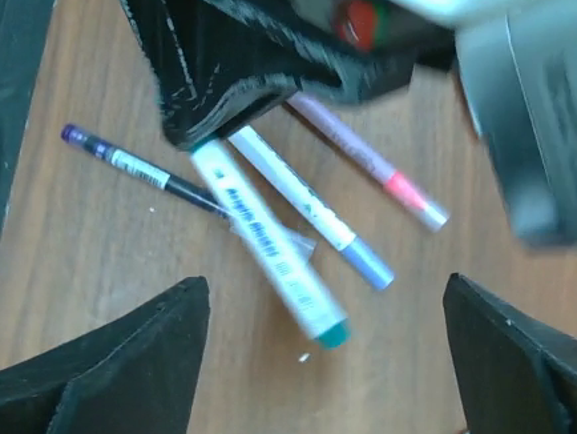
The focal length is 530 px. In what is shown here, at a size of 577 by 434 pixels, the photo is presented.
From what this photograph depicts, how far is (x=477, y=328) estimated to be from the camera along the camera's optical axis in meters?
0.112

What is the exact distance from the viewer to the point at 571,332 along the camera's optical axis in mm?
290

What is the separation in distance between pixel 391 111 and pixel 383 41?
0.201 meters

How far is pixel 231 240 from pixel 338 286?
62 millimetres

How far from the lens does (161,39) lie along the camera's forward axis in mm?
168

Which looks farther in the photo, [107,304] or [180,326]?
[107,304]

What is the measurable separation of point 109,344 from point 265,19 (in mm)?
74

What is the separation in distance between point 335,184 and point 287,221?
0.110ft

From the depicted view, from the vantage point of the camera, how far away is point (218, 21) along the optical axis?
0.479 ft

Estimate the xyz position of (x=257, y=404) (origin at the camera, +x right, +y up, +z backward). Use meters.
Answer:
(-0.016, -0.097, -0.272)

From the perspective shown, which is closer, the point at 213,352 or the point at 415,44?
the point at 415,44

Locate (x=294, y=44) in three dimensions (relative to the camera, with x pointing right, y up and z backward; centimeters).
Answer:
(0.1, 3.7, -11.3)

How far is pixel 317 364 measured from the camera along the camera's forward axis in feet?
0.909

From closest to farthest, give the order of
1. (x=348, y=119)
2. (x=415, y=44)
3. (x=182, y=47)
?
(x=415, y=44)
(x=182, y=47)
(x=348, y=119)

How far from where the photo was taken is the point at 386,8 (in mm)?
97

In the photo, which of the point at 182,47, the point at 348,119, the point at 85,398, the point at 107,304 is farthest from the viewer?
the point at 348,119

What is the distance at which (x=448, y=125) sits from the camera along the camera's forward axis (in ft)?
0.978

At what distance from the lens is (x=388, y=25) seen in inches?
3.89

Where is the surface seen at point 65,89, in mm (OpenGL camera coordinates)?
(-116, 67, -283)

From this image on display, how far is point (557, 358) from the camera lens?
0.083 meters

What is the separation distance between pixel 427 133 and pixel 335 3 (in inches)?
8.26

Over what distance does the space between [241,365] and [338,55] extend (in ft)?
0.670

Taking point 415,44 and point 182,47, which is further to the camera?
point 182,47
